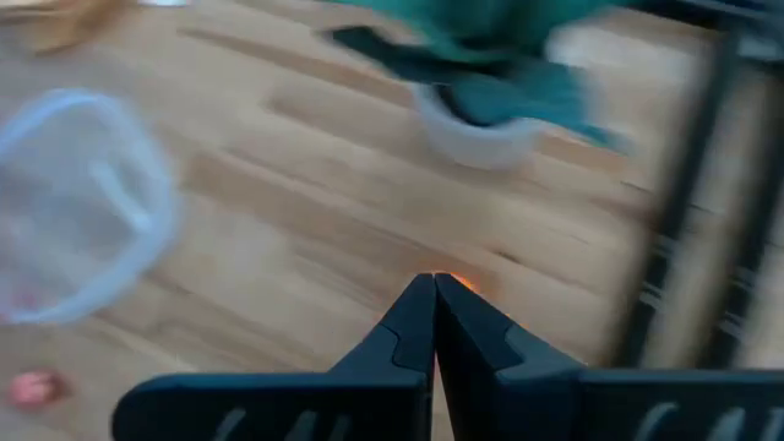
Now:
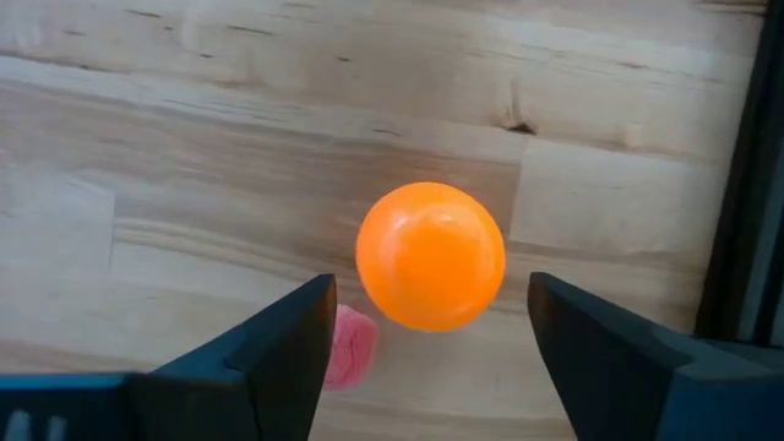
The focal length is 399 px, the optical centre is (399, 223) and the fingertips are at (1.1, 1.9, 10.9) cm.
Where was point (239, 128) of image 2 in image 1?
[360, 223]
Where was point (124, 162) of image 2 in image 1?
[298, 226]
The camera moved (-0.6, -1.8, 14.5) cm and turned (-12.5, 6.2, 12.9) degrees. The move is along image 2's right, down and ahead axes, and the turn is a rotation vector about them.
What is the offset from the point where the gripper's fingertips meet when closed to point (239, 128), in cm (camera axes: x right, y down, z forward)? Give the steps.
Match in image 1: (360, 223)
Lens distortion: small
Without the rotation = (360, 223) rotated by (12.5, -6.2, -12.9) degrees = (306, 149)
Parallax in x = 306 - 239 = 67 px
Pixels from centre = 306 - 399 = -93 px
Depth = (focal length * move right - pixels from centre * move ahead) / parallax = (399 * (-0.6) - (-93) * 14.5) / 67 = (-239.4 - (-1348.5)) / 67 = 1109.1 / 67 = 16.6 cm
Right of the camera = (x - centre x) * depth / focal length = (239 - 399) * 16.6 / 399 = -6.7 cm
Down from the camera = (y - centre y) * depth / focal length = (128 - 223) * 16.6 / 399 = -4.0 cm
Offset = (right, down, depth) - fingertips = (-6.7, -4.0, 16.6) - (1.1, 1.9, 10.9) = (-7.8, -5.9, 5.7) cm
If I closed now, would that point be between the fingertips? no
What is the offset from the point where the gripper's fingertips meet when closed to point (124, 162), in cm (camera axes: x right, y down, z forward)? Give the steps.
Match in image 1: (298, 226)
Lens distortion: small
Without the rotation = (298, 226) rotated by (12.5, -6.2, -12.9) degrees = (242, 166)
Parallax in x = 242 - 124 = 118 px
Pixels from centre = 242 - 399 = -157 px
Depth = (focal length * move right - pixels from centre * move ahead) / parallax = (399 * (-0.6) - (-157) * 14.5) / 118 = (-239.4 - (-2276.5)) / 118 = 2037.1 / 118 = 17.3 cm
Right of the camera ~ -12.1 cm
Down from the camera ~ -2.7 cm
Offset = (right, down, depth) - fingertips = (-12.1, -2.7, 17.3) - (1.1, 1.9, 10.9) = (-13.2, -4.6, 6.4) cm
If I closed now, would that point be between the fingertips? no
